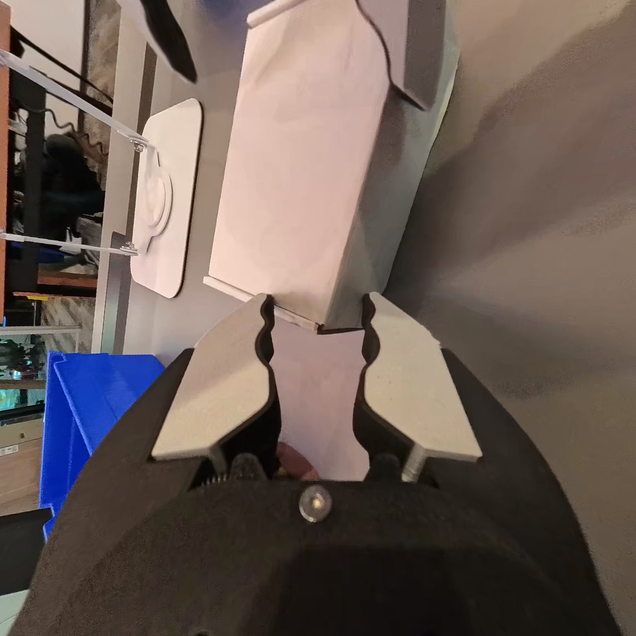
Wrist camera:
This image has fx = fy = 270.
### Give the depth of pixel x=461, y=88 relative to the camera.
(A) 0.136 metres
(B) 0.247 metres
A

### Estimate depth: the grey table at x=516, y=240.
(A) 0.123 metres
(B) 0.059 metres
A

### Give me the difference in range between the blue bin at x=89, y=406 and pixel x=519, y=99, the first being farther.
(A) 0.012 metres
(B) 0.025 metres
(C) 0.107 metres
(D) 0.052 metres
C

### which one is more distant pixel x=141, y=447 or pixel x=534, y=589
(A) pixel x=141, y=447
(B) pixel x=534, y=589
A

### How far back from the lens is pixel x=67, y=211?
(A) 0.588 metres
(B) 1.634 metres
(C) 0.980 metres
B

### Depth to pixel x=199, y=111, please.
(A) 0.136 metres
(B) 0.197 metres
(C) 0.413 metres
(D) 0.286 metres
D

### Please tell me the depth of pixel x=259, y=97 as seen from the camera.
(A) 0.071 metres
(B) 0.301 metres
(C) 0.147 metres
C

